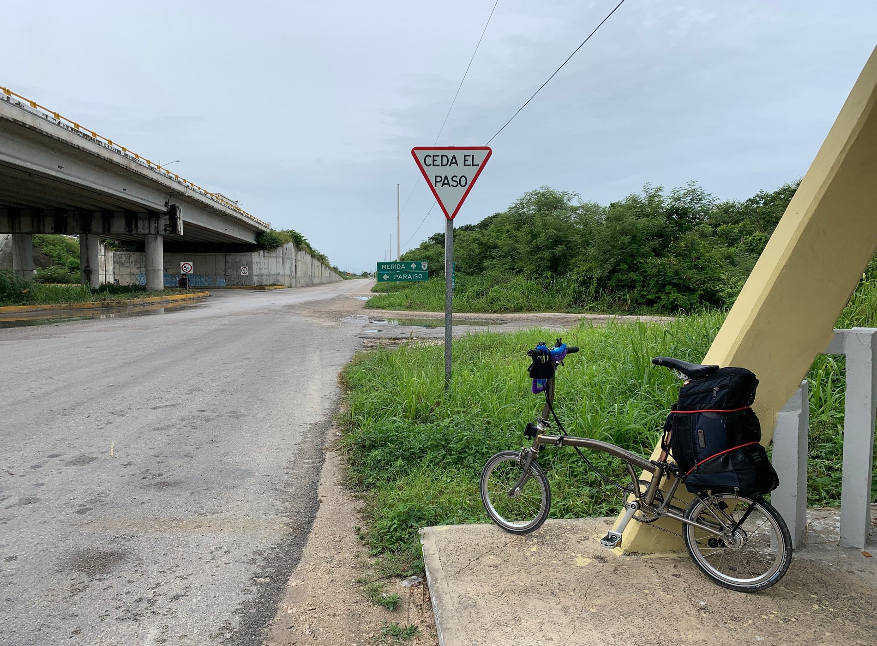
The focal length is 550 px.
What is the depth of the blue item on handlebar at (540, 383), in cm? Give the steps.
Edges: (563, 343), (532, 393)
True size ≈ 35.2 cm
Size in the image = √((563 − 532)² + (393 − 343)²) = 59 px
Distance = focal length × true size / size in the image = 550 × 35.2 / 59 = 328.1 cm
